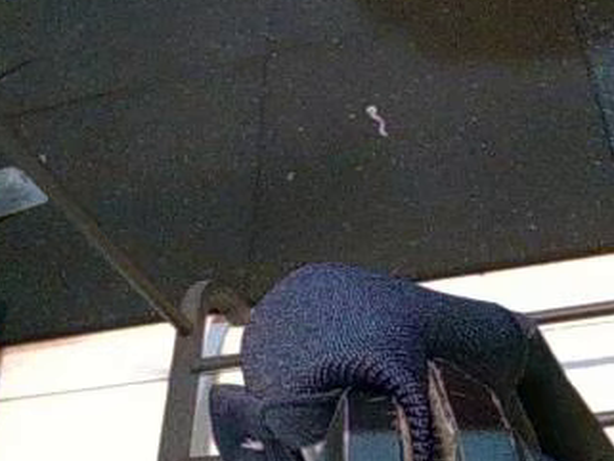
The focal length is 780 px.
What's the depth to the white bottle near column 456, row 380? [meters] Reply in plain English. There isn't a white bottle in this view.
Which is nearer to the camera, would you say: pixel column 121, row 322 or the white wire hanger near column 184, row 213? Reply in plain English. This image doesn't seem to have a white wire hanger in it.
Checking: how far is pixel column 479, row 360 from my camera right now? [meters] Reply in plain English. I'd estimate 0.140 metres.
